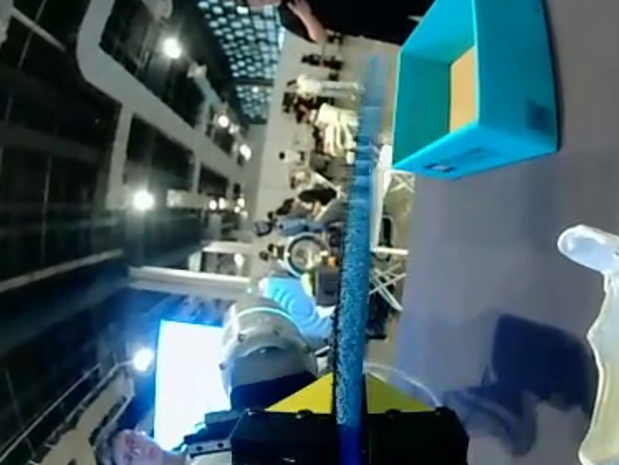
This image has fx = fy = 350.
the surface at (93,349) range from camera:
498 cm.
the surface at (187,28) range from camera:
614 cm.
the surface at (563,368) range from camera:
33 cm.
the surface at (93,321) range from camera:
502 cm.
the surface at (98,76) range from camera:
442 cm.
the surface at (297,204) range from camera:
442 cm.
